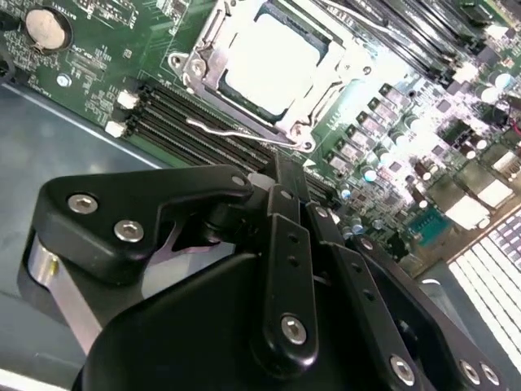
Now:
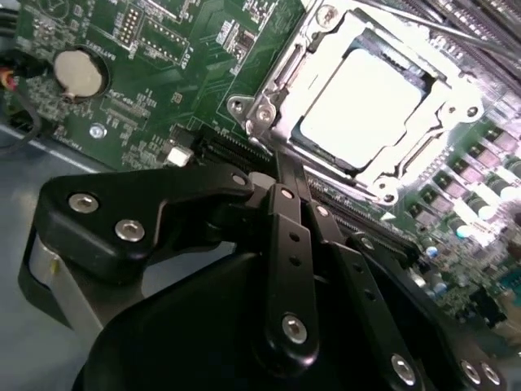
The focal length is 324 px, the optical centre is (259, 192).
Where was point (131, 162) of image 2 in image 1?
[93, 109]
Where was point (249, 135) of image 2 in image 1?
[186, 86]
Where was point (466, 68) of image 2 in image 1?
[357, 34]
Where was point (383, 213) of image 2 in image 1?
[305, 159]
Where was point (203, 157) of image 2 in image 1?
[150, 104]
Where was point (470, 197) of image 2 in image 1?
[375, 147]
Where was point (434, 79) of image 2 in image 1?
[329, 40]
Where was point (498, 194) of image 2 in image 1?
[395, 143]
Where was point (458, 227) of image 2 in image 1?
[366, 172]
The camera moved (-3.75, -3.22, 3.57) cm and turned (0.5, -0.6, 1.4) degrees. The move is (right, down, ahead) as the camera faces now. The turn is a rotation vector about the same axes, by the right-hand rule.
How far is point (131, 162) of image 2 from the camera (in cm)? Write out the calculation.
Same point in image 1: (93, 109)
Lens distortion: small
Corrected for the turn = (93, 109) rotated by (-0.5, 0.6, -1.4) degrees = (96, 116)
Shift in y = 116 − 162 = -46 px
Pixels from centre = 116 − 192 = -76 px
Depth = (focal length × move down − pixels from centre × move ahead) / shift = (324 × (-3.22) − (-76) × 3.57) / (-46) = (-1043.28 − (-271.32)) / (-46) = -771.96 / (-46) = 16.8 cm
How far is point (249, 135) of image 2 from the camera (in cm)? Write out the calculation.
Same point in image 1: (186, 86)
Lens distortion: small
Corrected for the turn = (186, 86) rotated by (-0.5, 0.6, -1.4) degrees = (187, 91)
Shift in x = 187 − 249 = -62 px
Pixels from centre = 187 − 259 = -72 px
Depth = (focal length × move right − pixels from centre × move ahead) / shift = (324 × (-3.75) − (-72) × 3.57) / (-62) = (-1215 − (-257.04)) / (-62) = -957.96 / (-62) = 15.5 cm
